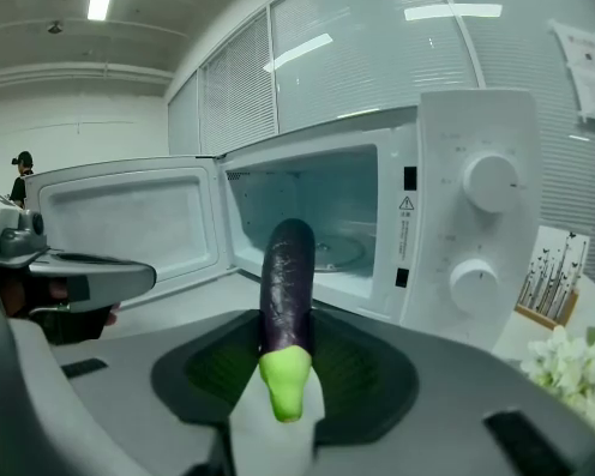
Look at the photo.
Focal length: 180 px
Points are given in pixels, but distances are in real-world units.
[request] Give an estimate of the distance between the point at (305,65) and the point at (301,95).
[reply] It's about 19.1 centimetres.
[request] depth check: the point at (372,176) vs the point at (431,329), which is farther
[reply] The point at (372,176) sits farther back.
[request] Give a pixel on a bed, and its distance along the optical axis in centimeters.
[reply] This photo doesn't show any bed.
[request] Work out how far the eggplant near (289,277) is from the camera's viewpoint.
[reply] It's roughly 12.1 centimetres from the lens.
